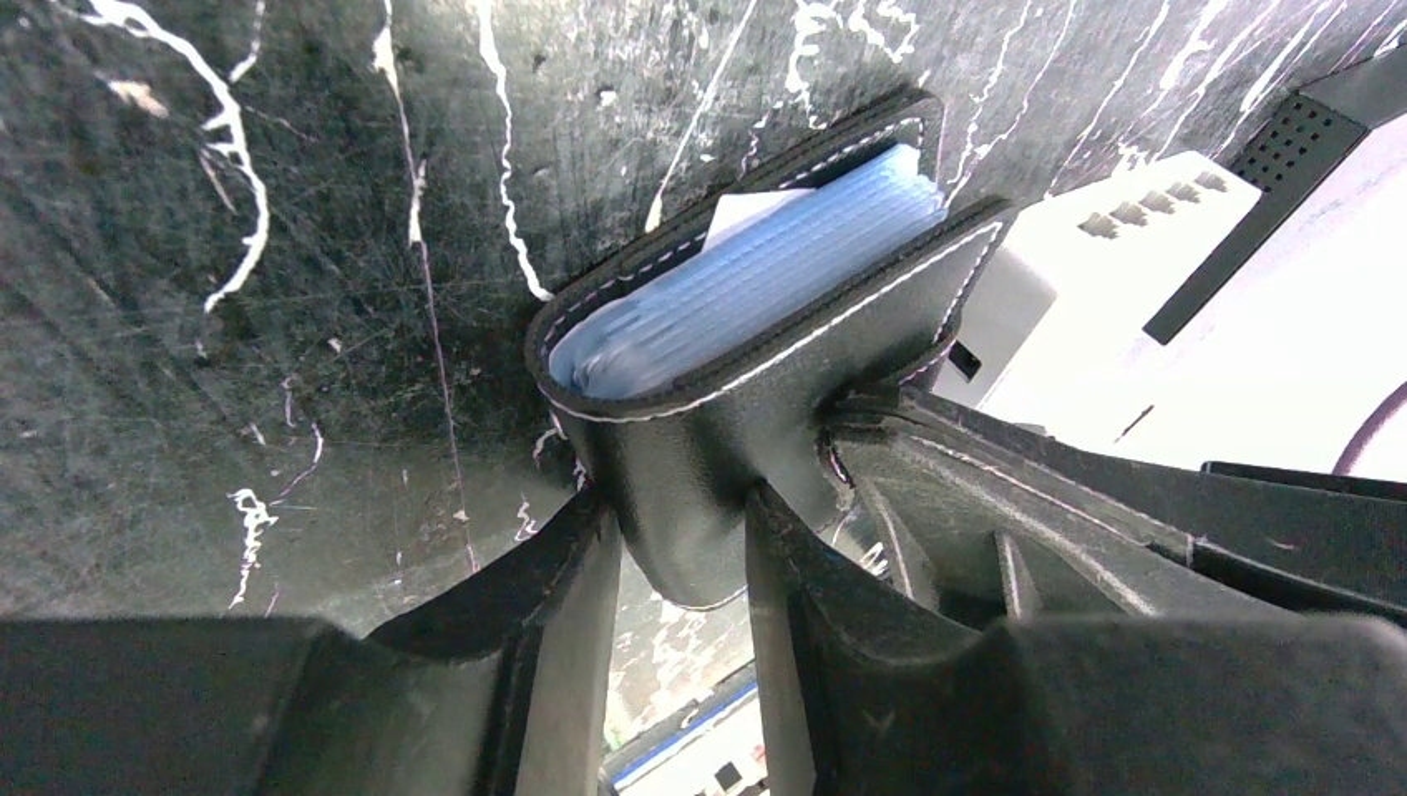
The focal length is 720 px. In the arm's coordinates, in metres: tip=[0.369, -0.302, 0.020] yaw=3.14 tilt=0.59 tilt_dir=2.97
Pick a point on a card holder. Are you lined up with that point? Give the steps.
Card holder: at (676, 446)
Spot straight below the gripper: (679, 490)
Error right in the picture ≈ -0.008 m
Error up in the picture ≈ 0.042 m
Picture right, in the arm's axes = (cos(yaw), sin(yaw)) = (cos(3.14), sin(3.14)) = (-1.000, 0.002)
Picture up, in the arm's axes = (-sin(yaw), cos(yaw)) = (-0.002, -1.000)
Move = error right * picture right + error up * picture up = -0.008 * (-1.000, 0.002) + 0.042 * (-0.002, -1.000) = (0.008, -0.042) m
New position = tip + move = (0.369, -0.302) + (0.008, -0.042) = (0.377, -0.344) m
Distance to move = sqrt(0.008^2 + (-0.042)^2) = 0.043 m
Lined up (within 0.02 m)? 0.043 >= 0.02, so no
